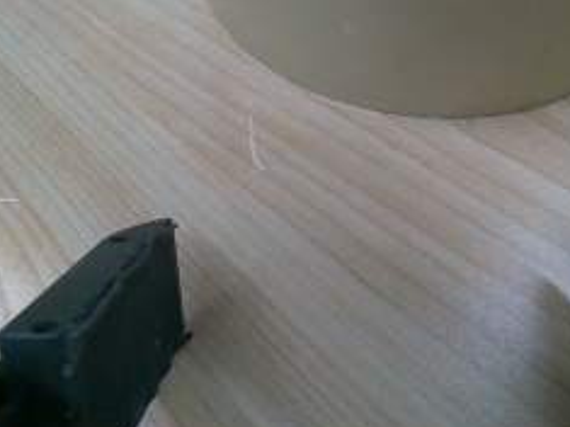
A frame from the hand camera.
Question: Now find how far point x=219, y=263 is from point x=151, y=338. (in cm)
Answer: 3.4cm

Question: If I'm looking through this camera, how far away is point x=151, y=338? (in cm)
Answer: 7.8cm

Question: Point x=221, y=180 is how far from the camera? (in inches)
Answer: 4.7in

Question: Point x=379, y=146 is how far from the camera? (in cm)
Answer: 12.1cm

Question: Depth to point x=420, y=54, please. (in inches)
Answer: 4.2in

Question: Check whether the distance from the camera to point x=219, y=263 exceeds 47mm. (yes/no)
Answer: yes

